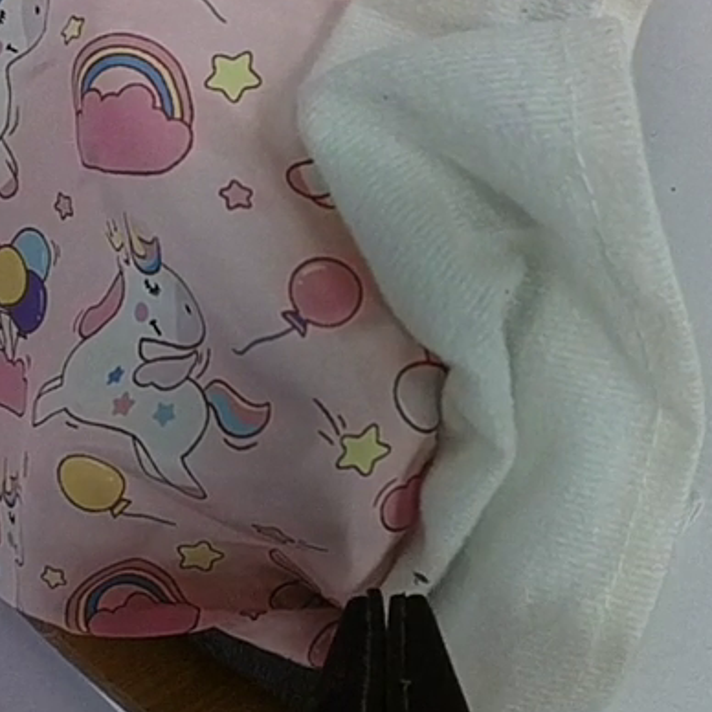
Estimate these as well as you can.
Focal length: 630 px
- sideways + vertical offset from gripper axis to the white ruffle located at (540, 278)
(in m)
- 0.027 m to the right, 0.044 m up
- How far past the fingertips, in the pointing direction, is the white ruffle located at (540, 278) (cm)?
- approximately 4.0 cm
